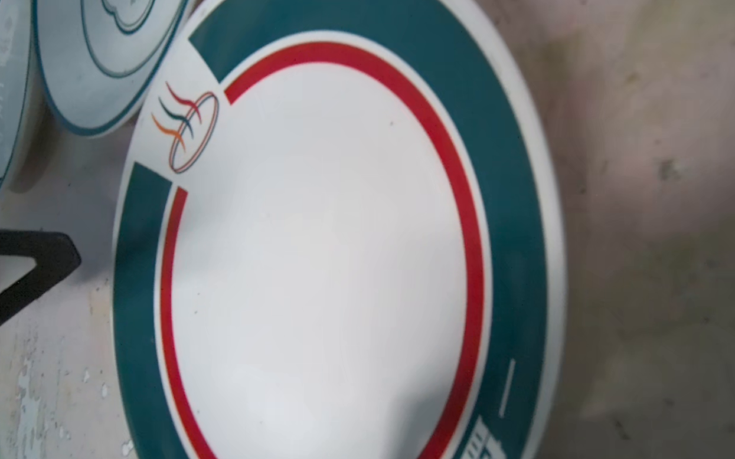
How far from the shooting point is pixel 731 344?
6.5 centimetres

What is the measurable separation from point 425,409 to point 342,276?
0.139ft

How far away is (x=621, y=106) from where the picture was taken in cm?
8.1

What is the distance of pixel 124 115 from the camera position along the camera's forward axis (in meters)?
0.199

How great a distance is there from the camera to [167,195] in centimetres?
17.1

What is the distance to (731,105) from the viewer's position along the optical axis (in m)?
0.069

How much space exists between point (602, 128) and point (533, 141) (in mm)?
23

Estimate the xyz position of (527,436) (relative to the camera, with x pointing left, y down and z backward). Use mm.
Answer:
(-31, 37, -70)

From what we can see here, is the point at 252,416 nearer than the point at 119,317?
Yes

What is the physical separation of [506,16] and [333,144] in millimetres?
57

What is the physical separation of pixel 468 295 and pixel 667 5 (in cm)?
7.0

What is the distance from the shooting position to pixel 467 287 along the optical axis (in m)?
0.089

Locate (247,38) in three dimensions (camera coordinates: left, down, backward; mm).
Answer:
(38, -58, -142)

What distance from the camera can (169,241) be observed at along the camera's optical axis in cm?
17.1

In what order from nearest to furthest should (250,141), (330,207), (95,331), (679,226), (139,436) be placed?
(679,226)
(330,207)
(250,141)
(139,436)
(95,331)

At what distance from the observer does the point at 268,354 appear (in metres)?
0.136

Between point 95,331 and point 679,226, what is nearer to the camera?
point 679,226
